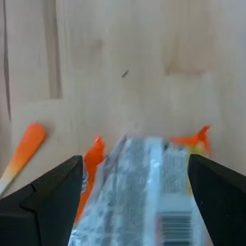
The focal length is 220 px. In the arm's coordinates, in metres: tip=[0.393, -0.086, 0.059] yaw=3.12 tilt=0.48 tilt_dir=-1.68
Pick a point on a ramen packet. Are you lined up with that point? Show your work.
Ramen packet: pixel (142, 198)
Going straight down, the gripper lands at: (129, 161)
Gap right in the image ≈ 0.009 m
Gap up in the image ≈ -0.024 m
Image right, in the arm's axes = (cos(yaw), sin(yaw)) = (cos(3.12), sin(3.12)) = (-1.000, 0.022)
Image up, in the arm's axes = (-sin(yaw), cos(yaw)) = (-0.022, -1.000)
Move = gap right × image right + gap up × image up = 0.009 × (-1.000, 0.022) + (-0.024) × (-0.022, -1.000) = (-0.008, 0.024) m
Goal = tip + move = (0.393, -0.086) + (-0.008, 0.024) = (0.385, -0.062) m
Length of the move = √((-0.008)² + 0.024²) = 0.025 m
Lined up (within 0.02 m)? 0.025 ≥ 0.02, so no
